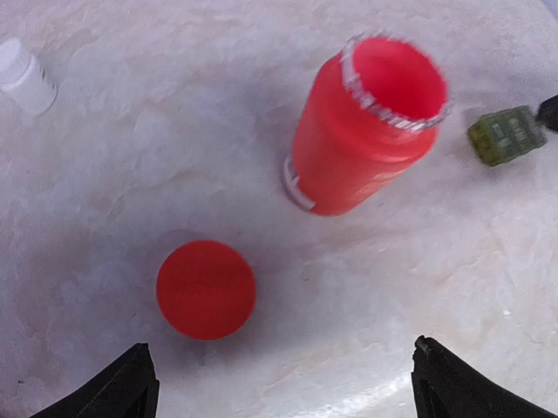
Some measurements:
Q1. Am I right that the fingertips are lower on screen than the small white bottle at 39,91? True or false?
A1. True.

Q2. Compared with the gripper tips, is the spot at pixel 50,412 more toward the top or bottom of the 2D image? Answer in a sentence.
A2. The spot at pixel 50,412 is nearer the bottom of the 2D image than the gripper tips.

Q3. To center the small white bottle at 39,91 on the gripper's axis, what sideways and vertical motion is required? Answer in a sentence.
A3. Centering the claw on the small white bottle at 39,91 means moving it 170 mm to the left and 92 mm up.

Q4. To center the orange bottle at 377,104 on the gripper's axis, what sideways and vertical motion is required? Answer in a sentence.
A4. Centering the claw on the orange bottle at 377,104 means moving it 28 mm to the right and 77 mm up.

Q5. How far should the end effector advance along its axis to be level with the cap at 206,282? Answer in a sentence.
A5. The approach depth from the fingertips to the cap at 206,282 is about 55 mm.

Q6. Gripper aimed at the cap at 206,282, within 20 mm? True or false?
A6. false

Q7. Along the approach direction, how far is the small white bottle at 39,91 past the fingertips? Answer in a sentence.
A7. The forward distance from the fingertips along the approach axis to the small white bottle at 39,91 is 118 mm.

